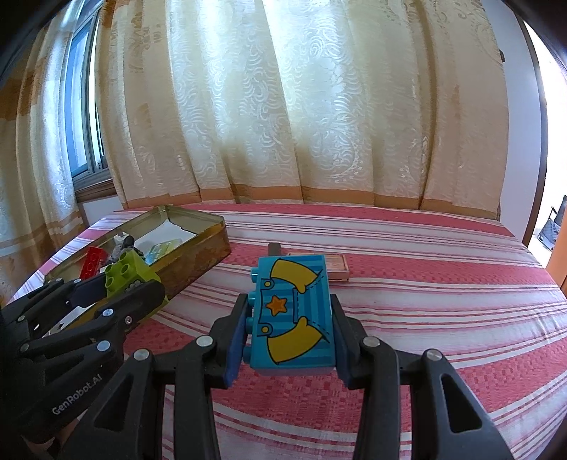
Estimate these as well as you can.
Q1. Report the point-to-point distance between point <420, 186> and the blue brick @ <292, 315>.
A1. 42.6 centimetres

Q2. Given the blue brick @ <292, 315> and point <420, 186>, return the one closer to the camera.
A2. Looks like the blue brick @ <292, 315>.

Q3. Point <281, 379> is how far from the camera?
A3. Roughly 14.4 centimetres from the viewpoint.

Q4. Can you tell me which is farther away, point <300, 202> or point <329, 399>?
A4. I'd go with point <300, 202>.

Q5. Where along the depth axis is point <146, 111>, counting from the camera?
A5. 38.3 centimetres or so.

Q6. Identify the one closer to the camera: point <275, 300> or point <444, 193>.
A6. Point <275, 300> sits closer.

